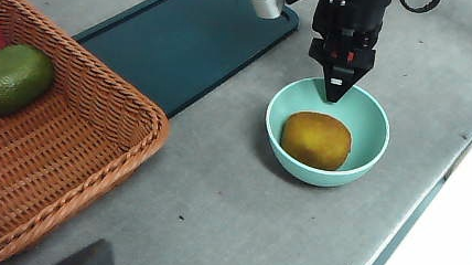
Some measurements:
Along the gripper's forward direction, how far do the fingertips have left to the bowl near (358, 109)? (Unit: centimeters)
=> 39.0 centimeters
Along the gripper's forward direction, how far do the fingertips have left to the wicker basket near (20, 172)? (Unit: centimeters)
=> 30.8 centimeters
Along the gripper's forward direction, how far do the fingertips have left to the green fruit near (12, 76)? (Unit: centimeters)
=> 34.8 centimeters
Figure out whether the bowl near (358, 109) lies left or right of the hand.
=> right
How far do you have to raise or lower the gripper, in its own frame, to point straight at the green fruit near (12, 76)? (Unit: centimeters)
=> 4.6 centimeters down
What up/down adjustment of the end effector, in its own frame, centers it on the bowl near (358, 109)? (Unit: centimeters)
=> 9.2 centimeters down
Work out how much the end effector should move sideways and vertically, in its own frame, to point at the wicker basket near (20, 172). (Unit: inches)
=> 10.0 inches to the left and 4.9 inches down
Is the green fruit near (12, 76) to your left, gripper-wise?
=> yep
